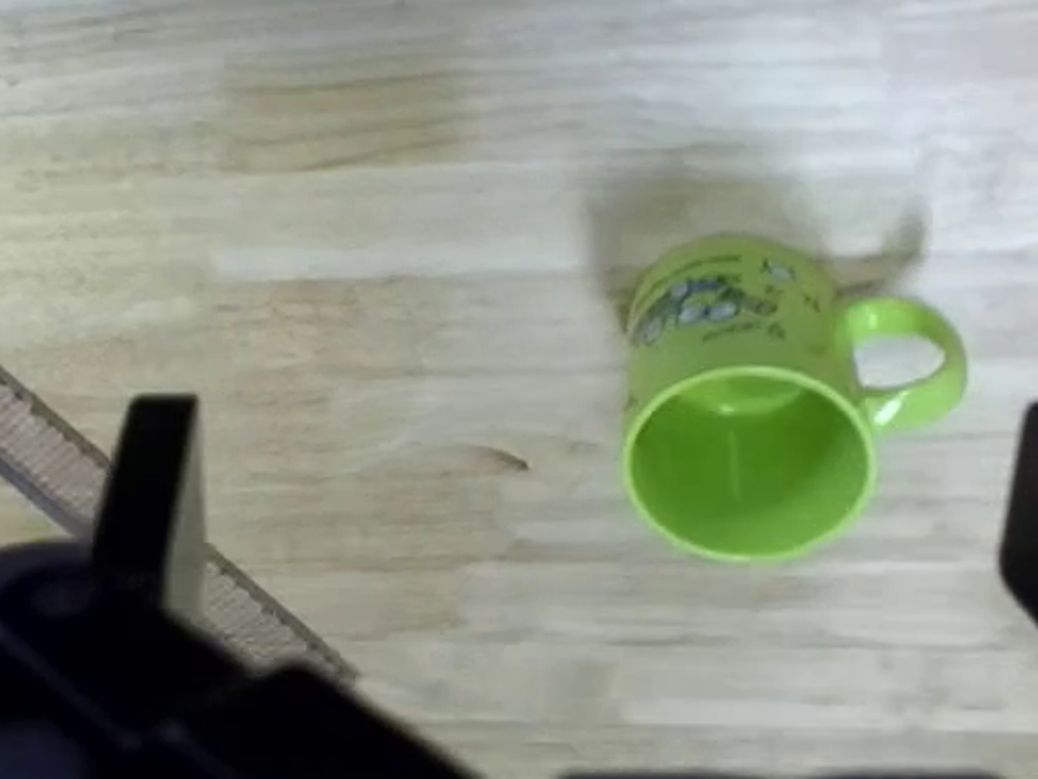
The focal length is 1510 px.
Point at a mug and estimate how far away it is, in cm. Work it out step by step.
Pixel: (745, 410)
Opposite edges: (632, 286), (872, 486)
Span in pixels = √((872 - 632)² + (486 - 286)²) = 312 px
Physical span ≈ 11.5 cm
Depth = focal length × physical span / span in pixels = 1510 × 11.5 / 312 = 55.7 cm
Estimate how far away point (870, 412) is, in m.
0.52
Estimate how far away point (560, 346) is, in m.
0.62
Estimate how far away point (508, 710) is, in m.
0.74
